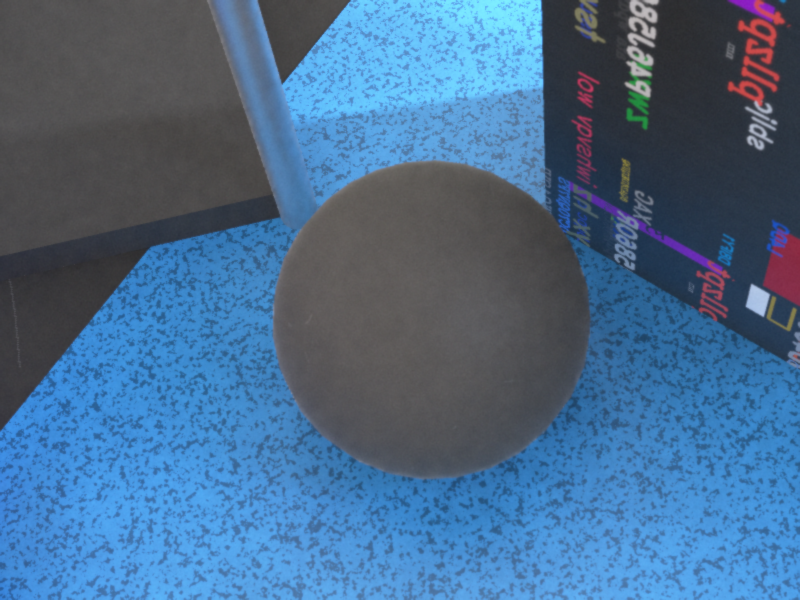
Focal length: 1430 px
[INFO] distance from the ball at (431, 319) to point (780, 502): 9.6 centimeters.
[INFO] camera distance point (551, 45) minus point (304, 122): -8.5 centimeters.
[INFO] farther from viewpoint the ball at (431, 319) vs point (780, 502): Point (780, 502).
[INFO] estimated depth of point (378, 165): 36.1 centimeters.
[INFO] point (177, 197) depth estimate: 35.0 centimeters.
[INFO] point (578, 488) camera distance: 31.6 centimeters.
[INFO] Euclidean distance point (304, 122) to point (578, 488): 12.1 centimeters.
